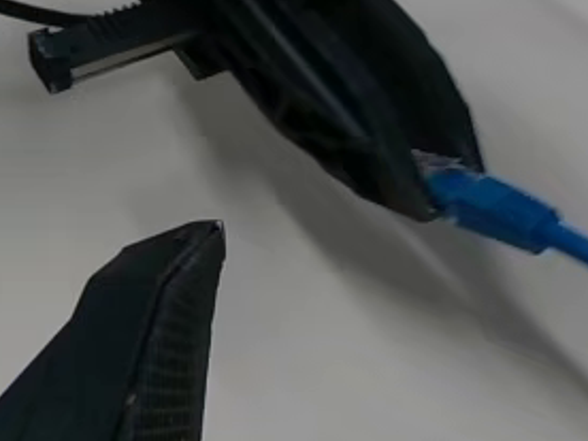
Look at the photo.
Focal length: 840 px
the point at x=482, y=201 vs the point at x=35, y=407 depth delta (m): 0.104
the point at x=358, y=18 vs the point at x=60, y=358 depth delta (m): 0.123
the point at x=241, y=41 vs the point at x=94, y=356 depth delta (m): 0.111
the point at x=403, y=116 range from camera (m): 0.188
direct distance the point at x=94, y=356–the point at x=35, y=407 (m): 0.006
